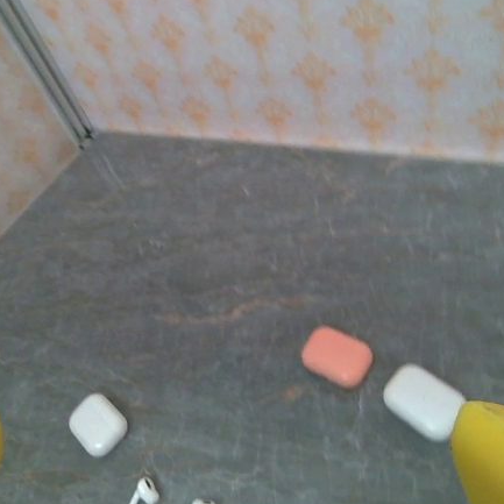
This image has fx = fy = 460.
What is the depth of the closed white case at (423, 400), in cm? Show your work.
True span ≈ 4.5 cm
Edge pixels: (408, 424), (439, 378)
Apparent span = sqrt((439 - 408)^2 + (424 - 378)^2) = 55 px
Distance from the camera = focal length * true span / apparent span = 460 * 4.5 / 55 = 37.6 cm
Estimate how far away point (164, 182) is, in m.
0.691
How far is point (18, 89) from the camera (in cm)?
79.7
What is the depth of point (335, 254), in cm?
50.7
